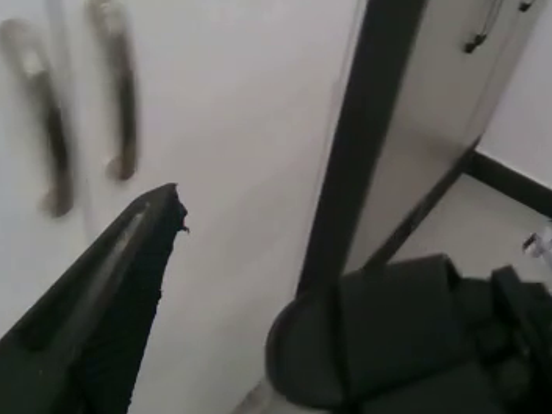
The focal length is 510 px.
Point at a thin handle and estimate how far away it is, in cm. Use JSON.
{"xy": [21, 44], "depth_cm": 22.5}
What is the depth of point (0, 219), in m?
0.24
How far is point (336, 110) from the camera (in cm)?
51.7
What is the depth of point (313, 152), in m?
0.52
